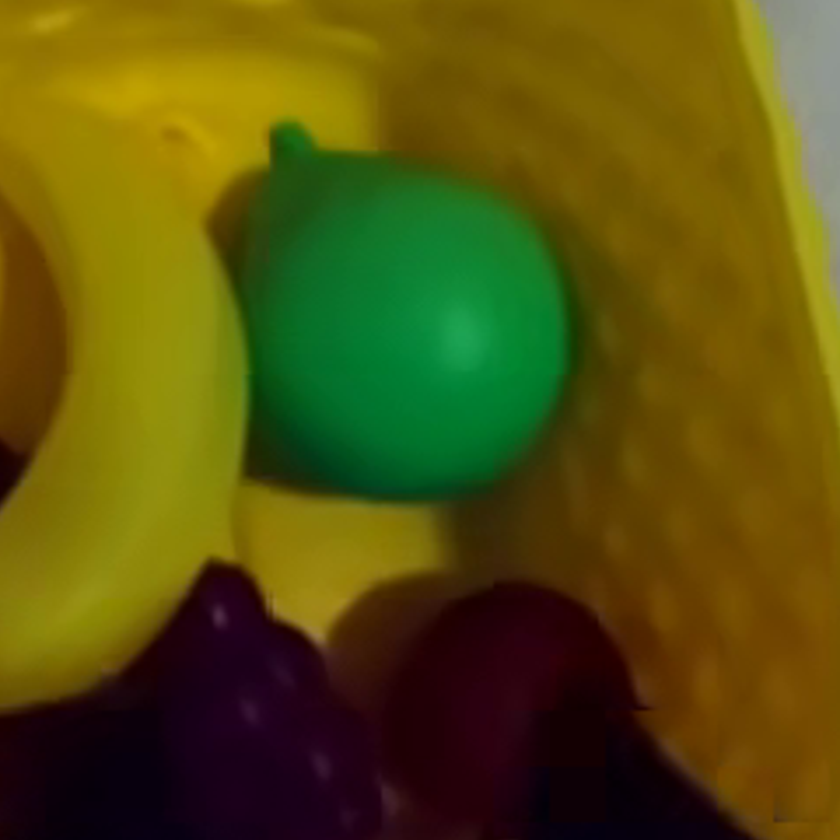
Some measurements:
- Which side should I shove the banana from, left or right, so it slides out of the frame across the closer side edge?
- Right.
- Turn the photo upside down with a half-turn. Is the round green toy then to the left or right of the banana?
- Left.
